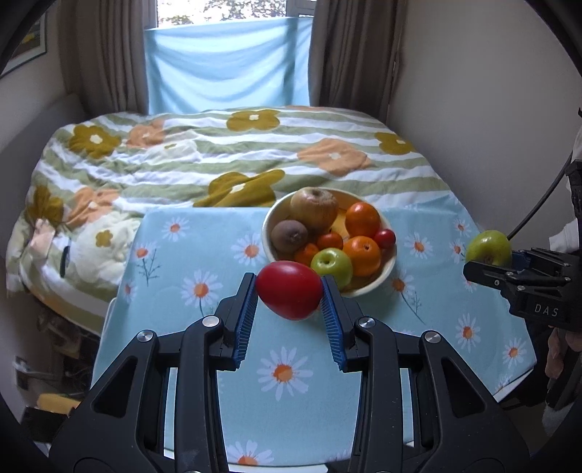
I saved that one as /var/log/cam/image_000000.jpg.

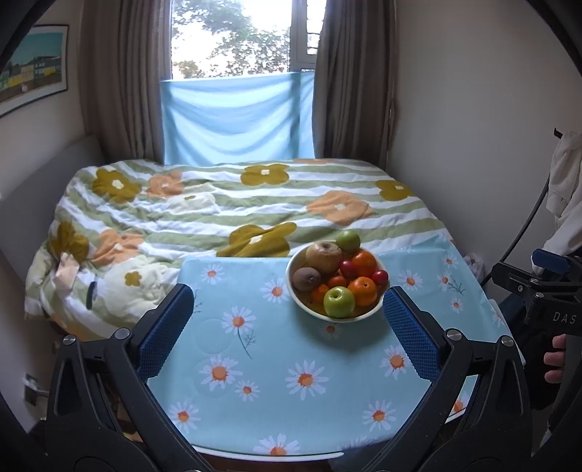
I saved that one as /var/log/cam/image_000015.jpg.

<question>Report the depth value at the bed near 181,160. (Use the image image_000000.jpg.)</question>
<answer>approx. 80.6 centimeters</answer>
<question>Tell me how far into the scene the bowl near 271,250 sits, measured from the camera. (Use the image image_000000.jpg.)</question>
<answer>approx. 29.8 centimeters</answer>
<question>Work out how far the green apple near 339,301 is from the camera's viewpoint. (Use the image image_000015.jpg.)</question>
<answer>approx. 33.2 centimeters</answer>
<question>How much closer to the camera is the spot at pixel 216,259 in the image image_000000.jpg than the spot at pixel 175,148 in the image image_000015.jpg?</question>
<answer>115.5 centimeters</answer>
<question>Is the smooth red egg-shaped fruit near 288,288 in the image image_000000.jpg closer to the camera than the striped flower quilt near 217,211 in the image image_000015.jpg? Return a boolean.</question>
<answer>true</answer>
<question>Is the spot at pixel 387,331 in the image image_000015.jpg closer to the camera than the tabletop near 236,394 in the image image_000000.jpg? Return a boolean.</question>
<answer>false</answer>
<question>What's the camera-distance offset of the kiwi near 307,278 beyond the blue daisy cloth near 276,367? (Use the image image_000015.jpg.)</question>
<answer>approx. 8.2 centimeters</answer>
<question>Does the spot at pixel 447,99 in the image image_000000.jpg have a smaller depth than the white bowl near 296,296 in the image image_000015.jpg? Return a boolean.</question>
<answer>false</answer>
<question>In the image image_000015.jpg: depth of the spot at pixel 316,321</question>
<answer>approx. 36.5 centimeters</answer>
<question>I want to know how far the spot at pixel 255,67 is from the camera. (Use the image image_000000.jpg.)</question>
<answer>approx. 121.5 centimeters</answer>
